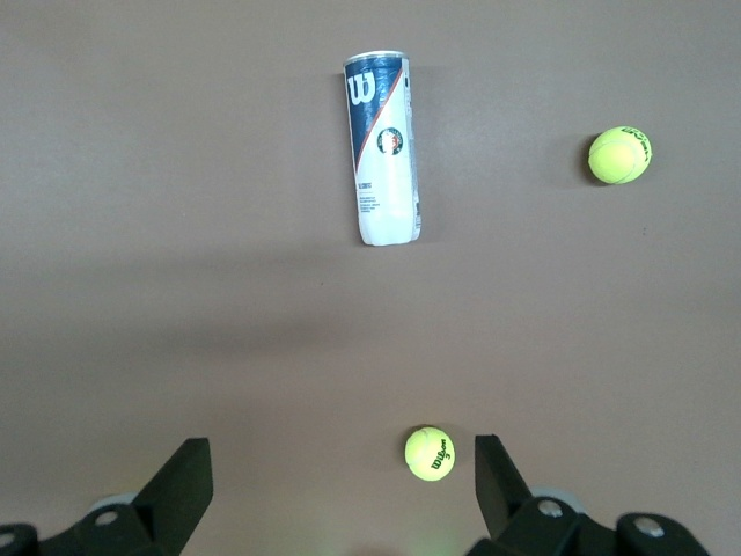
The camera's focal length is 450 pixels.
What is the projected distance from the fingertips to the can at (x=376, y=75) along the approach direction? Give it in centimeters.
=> About 34.3 cm along the axis.
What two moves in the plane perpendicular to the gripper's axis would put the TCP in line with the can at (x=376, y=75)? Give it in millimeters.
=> You'd move 18 mm to the right and 240 mm up.
